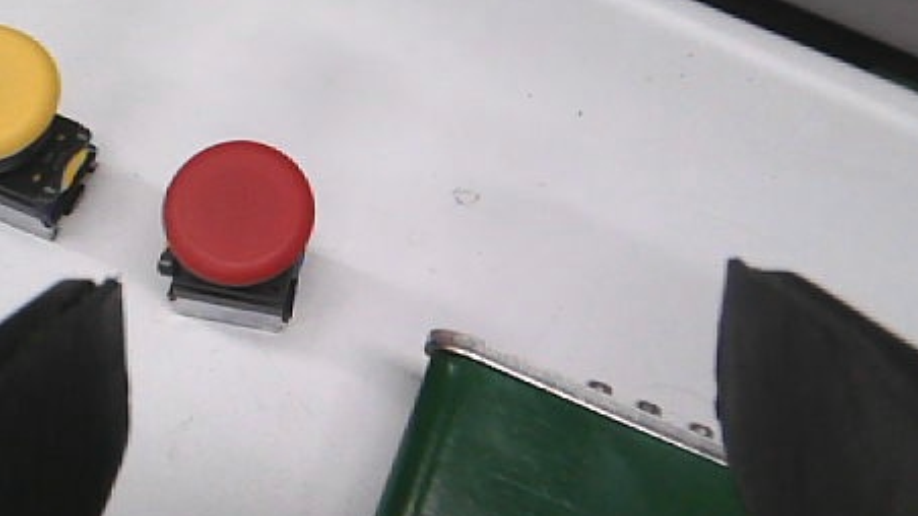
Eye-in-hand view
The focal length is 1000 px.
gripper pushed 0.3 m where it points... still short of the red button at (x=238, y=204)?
No
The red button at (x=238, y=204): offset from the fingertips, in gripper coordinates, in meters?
Left: 0.044 m / down: 0.039 m / forward: 0.134 m
